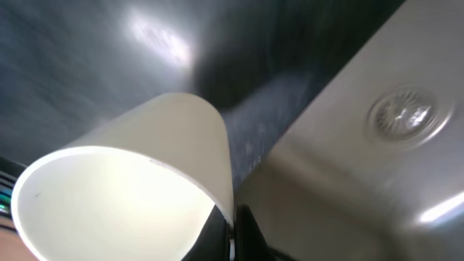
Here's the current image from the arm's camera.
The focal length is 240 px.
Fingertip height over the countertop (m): 0.13
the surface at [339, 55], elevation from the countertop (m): 0.00
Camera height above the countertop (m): 0.19
